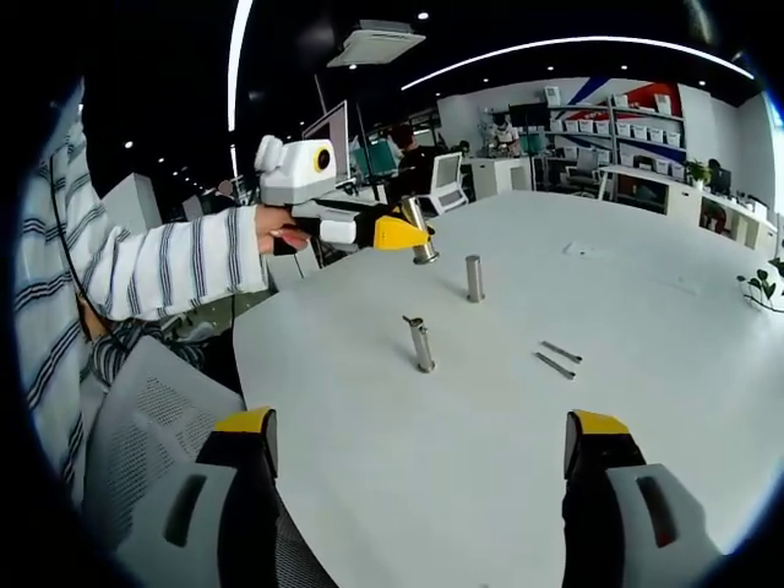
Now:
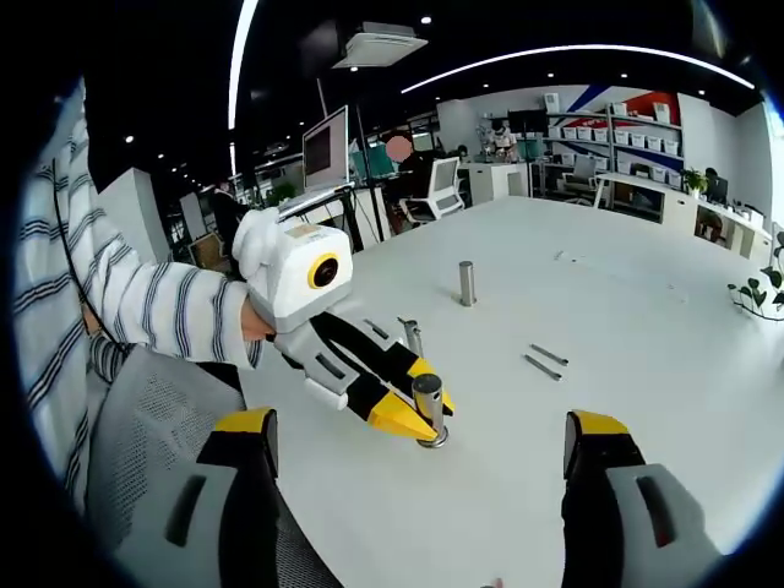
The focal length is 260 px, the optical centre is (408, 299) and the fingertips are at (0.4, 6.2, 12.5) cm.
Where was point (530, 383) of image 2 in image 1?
[540, 381]
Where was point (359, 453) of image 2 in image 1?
[362, 455]
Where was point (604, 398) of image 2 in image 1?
[617, 396]
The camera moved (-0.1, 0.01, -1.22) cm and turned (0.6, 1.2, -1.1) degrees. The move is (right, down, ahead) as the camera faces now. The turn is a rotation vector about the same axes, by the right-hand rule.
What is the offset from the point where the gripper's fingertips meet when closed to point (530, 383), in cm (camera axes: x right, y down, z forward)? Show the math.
Match in image 1: (540, 381)
Lens distortion: too large to triangulate
Depth ≈ 23.7 cm
Right of the camera ≈ 12.6 cm
Down from the camera ≈ 8.6 cm
From the fingertips = (right, down, depth) - fingertips = (12.6, 8.6, 23.7) - (0.4, 6.2, 12.5) = (12.2, 2.4, 11.2) cm
Between the fingers? no
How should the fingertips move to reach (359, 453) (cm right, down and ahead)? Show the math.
Match in image 1: (362, 455)
Lens distortion: too large to triangulate
Depth ≈ 20.4 cm
Right of the camera ≈ -4.4 cm
Down from the camera ≈ 14.0 cm
From the fingertips = (right, down, depth) - fingertips = (-4.4, 14.0, 20.4) - (0.4, 6.2, 12.5) = (-4.8, 7.8, 7.9) cm
Between the fingers? no
